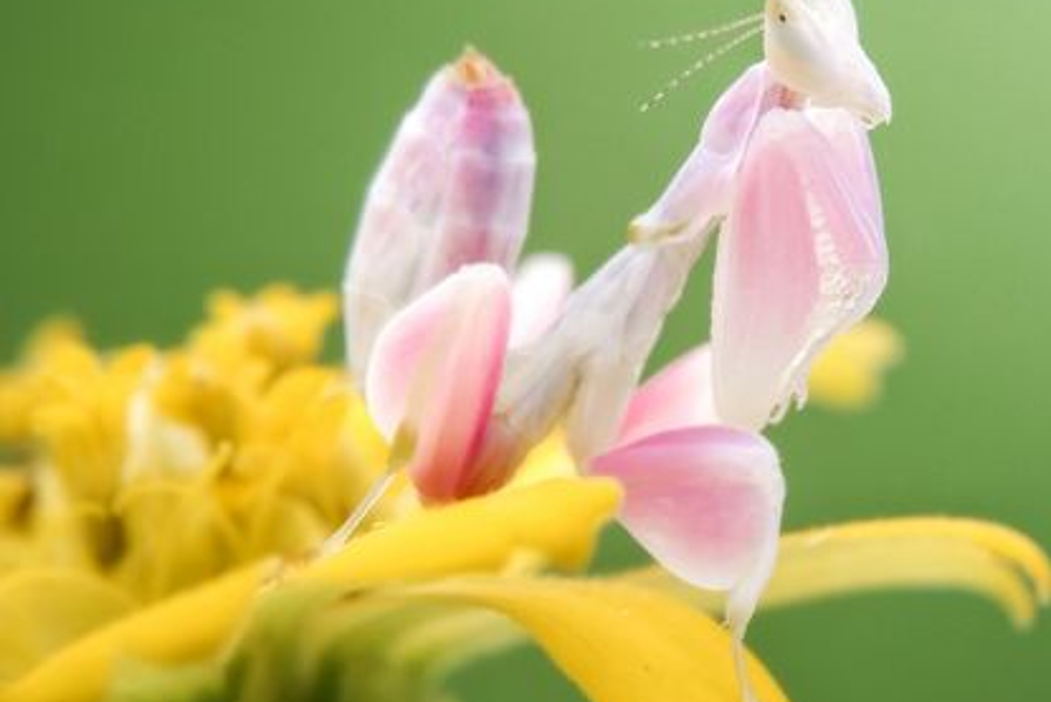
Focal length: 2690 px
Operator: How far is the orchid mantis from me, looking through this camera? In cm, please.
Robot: 8.1 centimetres
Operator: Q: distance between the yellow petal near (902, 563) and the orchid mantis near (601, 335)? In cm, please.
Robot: 1.9 centimetres
